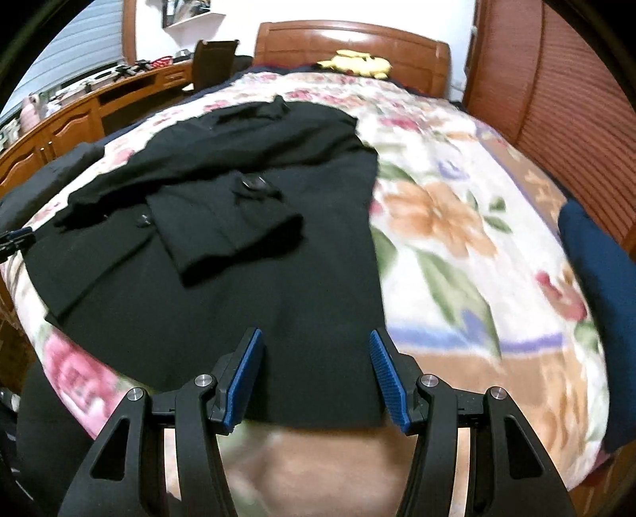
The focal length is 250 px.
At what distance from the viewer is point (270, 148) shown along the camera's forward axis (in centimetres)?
29.7

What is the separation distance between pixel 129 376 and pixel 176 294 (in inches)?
2.64

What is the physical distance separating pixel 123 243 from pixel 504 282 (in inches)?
14.10

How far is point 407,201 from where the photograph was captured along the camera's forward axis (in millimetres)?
254

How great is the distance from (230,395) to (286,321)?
0.249ft

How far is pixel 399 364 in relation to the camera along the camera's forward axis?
9.0 cm

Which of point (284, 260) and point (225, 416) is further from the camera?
point (284, 260)

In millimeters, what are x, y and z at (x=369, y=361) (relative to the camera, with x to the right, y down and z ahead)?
(30, 47, 131)

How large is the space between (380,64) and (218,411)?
178.4cm

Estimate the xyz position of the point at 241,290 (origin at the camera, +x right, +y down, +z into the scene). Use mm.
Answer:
(-47, 10, 162)

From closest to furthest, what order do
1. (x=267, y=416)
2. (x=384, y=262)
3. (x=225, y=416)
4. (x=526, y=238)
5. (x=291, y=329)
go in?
(x=225, y=416) → (x=267, y=416) → (x=291, y=329) → (x=384, y=262) → (x=526, y=238)

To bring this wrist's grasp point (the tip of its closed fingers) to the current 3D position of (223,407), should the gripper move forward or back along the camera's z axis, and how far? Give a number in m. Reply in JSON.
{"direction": "back", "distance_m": 0.061}

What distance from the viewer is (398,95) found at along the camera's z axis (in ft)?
3.379

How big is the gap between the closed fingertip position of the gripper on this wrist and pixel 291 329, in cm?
2.0

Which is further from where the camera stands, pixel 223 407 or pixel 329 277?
pixel 329 277

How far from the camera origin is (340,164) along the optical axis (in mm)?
298

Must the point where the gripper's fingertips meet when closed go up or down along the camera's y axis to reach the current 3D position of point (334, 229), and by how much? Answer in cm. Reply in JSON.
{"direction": "up", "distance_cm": 7.4}

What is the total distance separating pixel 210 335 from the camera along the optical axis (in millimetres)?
141

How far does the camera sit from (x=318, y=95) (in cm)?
84.0

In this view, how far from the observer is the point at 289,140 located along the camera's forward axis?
1.019ft

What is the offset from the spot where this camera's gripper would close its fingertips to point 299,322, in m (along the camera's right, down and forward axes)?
(-0.009, -0.009, 0.018)

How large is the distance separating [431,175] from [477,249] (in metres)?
0.155

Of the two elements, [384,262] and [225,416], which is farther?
[384,262]

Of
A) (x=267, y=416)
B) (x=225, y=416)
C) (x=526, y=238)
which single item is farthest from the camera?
(x=526, y=238)

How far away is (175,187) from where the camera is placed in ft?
0.777

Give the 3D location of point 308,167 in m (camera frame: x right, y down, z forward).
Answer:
(-0.007, -0.135, 0.296)

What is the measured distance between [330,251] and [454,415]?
14.6 cm
